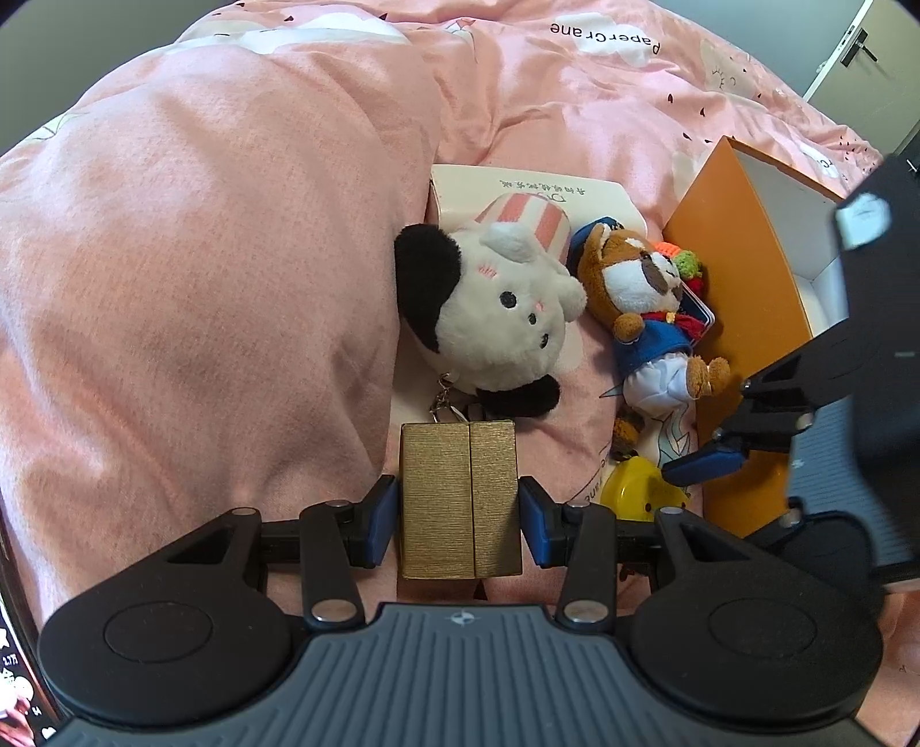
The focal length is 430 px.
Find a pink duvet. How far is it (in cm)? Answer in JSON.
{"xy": [199, 330], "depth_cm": 9.2}
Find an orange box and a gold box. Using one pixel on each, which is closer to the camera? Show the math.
Orange box: pixel (755, 219), depth ≈ 21.0 cm
Gold box: pixel (458, 470), depth ≈ 14.6 cm
Compare the depths: 14.6 < 21.0
Closer to the camera: gold box
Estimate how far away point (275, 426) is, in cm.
11.1
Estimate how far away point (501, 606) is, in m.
0.063
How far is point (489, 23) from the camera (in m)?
0.401
